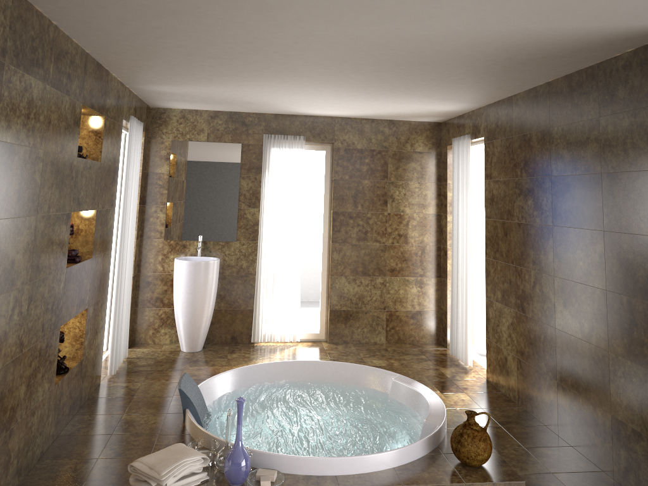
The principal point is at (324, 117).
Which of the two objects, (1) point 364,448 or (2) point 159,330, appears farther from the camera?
(2) point 159,330

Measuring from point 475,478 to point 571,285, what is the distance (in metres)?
1.42

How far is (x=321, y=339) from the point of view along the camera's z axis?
607cm

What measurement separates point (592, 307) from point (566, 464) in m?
0.96

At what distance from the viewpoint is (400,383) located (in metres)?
4.16

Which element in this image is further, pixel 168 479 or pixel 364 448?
pixel 364 448

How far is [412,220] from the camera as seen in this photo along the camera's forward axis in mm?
6261

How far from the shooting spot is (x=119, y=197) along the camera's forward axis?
5664 mm

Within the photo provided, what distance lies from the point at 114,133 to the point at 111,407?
2.08m

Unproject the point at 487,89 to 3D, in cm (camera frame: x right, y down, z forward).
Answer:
(135, -23, 451)

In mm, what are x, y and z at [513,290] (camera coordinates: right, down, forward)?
(1565, 1428, 4516)

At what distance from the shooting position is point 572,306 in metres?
3.69

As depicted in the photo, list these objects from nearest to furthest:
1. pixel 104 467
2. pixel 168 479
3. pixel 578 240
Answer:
1. pixel 168 479
2. pixel 104 467
3. pixel 578 240

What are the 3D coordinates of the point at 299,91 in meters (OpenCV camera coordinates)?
(-0.22, -0.23, 4.86)

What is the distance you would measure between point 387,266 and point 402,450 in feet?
10.2

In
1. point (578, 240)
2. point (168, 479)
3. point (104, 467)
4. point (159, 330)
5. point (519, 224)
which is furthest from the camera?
point (159, 330)

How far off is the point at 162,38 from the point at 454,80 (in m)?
2.19

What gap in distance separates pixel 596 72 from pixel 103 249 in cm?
388

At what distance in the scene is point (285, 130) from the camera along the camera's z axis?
6.21 metres

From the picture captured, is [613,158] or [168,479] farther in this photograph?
[613,158]

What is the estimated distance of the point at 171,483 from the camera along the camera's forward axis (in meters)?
2.63

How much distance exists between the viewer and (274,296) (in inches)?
233

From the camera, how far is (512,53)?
11.1 ft
